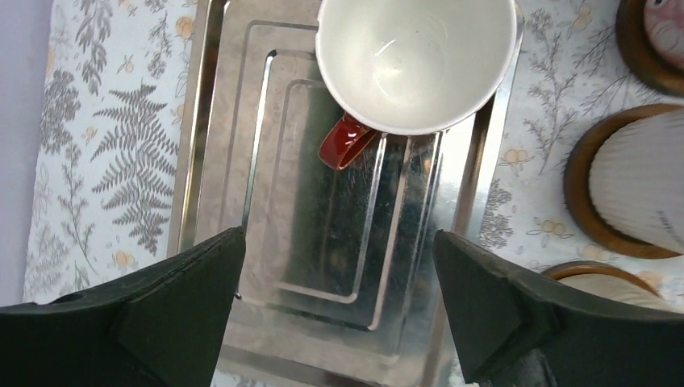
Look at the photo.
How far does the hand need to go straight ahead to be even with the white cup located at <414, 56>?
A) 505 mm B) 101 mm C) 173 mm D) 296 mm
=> C) 173 mm
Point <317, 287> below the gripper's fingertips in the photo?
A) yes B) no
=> A) yes
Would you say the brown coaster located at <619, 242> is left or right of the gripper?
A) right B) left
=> A) right
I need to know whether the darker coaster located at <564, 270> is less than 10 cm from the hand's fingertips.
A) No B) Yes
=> A) No
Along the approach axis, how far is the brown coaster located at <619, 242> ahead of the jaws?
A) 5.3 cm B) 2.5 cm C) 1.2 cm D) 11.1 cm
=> A) 5.3 cm
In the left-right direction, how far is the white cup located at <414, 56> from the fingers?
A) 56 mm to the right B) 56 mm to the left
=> A) 56 mm to the right
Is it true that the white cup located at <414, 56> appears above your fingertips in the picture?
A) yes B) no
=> A) yes
